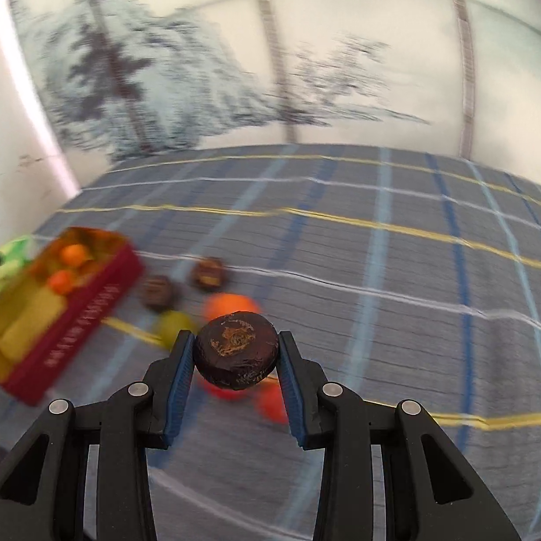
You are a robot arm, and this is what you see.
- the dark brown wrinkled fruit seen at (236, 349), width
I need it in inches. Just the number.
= 1.5
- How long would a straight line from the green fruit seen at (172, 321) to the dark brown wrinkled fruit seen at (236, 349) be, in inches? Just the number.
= 4.9
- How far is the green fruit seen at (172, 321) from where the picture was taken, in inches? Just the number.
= 8.7
